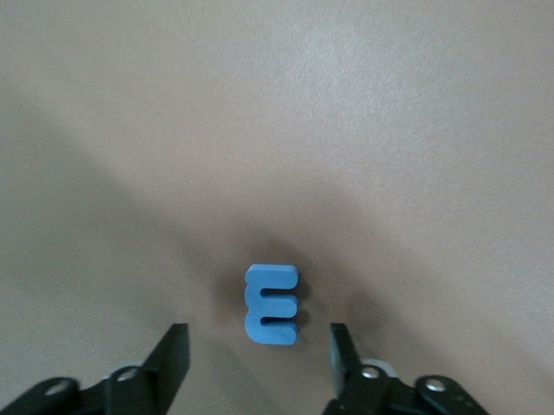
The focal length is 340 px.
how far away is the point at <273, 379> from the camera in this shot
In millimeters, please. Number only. 164
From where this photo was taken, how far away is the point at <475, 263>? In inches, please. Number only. 5.9
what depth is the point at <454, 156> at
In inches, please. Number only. 5.7
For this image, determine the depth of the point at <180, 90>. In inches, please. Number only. 5.9
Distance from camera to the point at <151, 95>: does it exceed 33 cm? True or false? False.
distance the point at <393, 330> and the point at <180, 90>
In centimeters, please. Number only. 14.7
